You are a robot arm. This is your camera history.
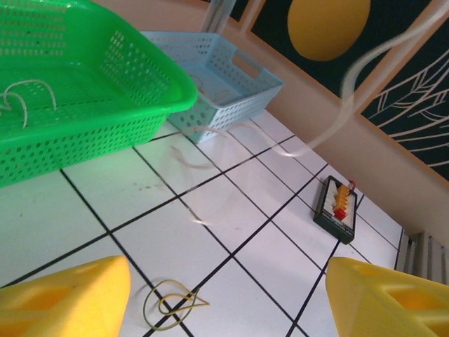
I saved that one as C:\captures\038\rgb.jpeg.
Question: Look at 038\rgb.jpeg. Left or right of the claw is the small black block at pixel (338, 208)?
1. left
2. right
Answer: 2

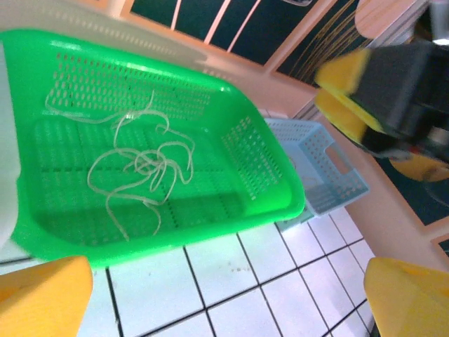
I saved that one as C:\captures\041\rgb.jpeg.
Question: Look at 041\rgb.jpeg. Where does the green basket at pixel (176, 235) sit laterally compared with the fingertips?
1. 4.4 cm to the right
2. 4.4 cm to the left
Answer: 2

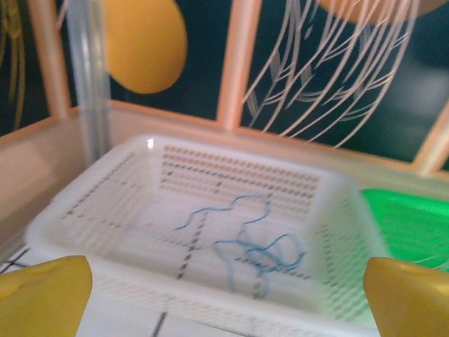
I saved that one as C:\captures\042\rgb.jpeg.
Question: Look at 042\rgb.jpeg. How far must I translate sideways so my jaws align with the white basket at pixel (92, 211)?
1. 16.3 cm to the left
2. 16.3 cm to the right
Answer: 1

